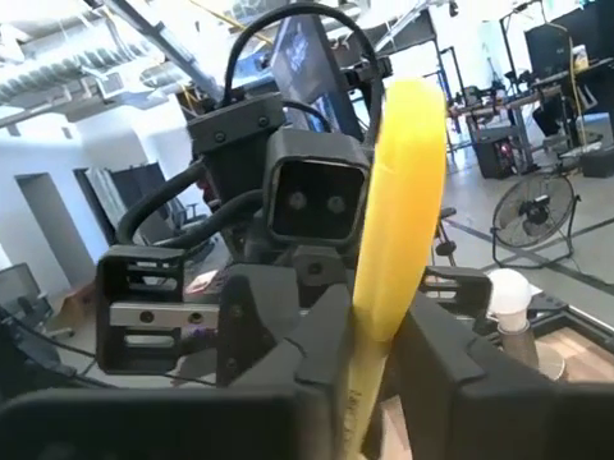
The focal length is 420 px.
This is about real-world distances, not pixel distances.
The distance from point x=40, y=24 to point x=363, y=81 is 4.129 m.
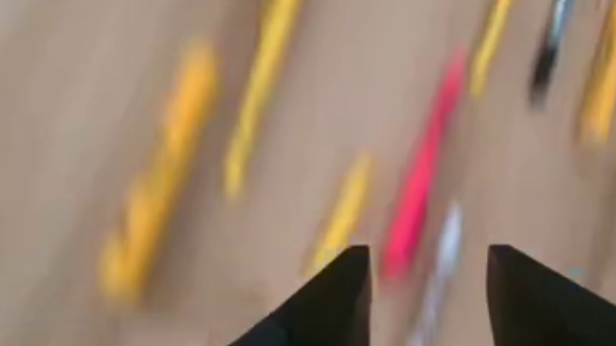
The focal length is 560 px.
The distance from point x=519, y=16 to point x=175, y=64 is 0.217 m.
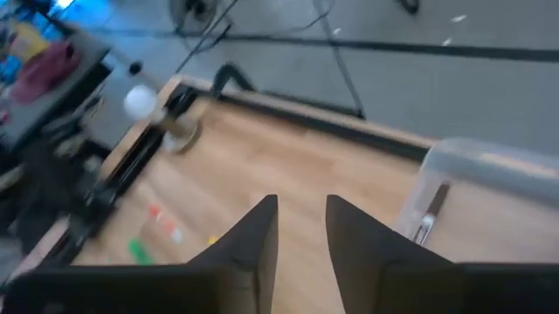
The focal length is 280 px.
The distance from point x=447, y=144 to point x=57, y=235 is 0.839 m.
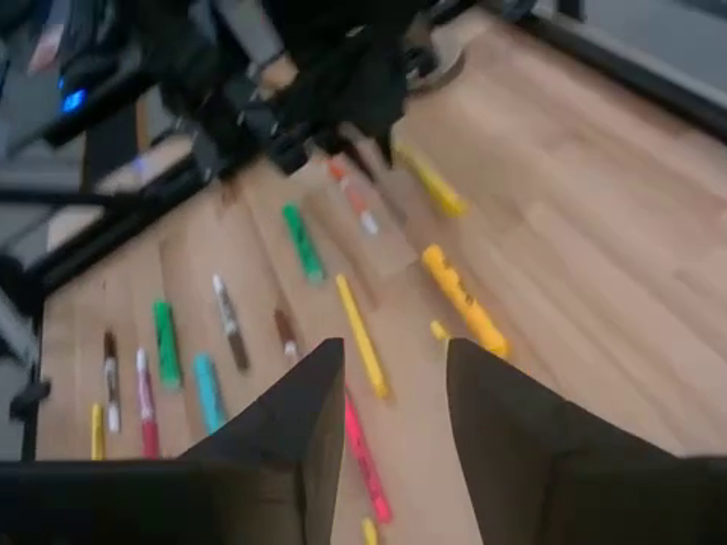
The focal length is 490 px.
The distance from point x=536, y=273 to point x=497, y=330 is 0.060 m.
